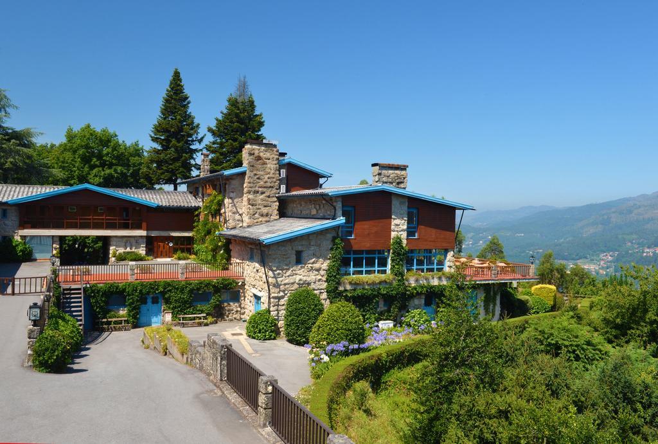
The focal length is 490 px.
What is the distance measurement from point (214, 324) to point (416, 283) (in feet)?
38.3

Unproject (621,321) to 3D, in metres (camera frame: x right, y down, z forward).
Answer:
(13.40, 4.56, 22.47)

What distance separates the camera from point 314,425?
33.2 feet

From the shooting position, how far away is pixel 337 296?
26.1m

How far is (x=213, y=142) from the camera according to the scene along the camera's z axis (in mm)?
55625

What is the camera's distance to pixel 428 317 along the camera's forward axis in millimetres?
28469

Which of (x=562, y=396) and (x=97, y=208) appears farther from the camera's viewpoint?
(x=97, y=208)

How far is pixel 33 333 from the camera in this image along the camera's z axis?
16734mm

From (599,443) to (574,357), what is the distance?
39.2ft

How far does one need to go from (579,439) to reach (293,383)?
10029 millimetres

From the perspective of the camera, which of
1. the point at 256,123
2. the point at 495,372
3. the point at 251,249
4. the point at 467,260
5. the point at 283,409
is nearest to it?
the point at 283,409

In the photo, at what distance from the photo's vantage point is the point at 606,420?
13.9m

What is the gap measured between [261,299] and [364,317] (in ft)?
18.8

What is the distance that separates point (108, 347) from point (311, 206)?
12628 millimetres

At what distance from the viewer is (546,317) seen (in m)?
28.2

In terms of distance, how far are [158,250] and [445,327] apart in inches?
1203

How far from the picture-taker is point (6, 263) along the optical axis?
110ft

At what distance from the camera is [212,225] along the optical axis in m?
35.5

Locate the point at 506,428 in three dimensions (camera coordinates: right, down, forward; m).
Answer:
(4.41, 5.14, 12.23)

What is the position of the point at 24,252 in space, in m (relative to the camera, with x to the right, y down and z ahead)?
(-21.49, 2.13, 34.59)

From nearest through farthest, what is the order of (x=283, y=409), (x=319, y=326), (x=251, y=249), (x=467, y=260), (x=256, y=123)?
(x=283, y=409) < (x=319, y=326) < (x=251, y=249) < (x=467, y=260) < (x=256, y=123)
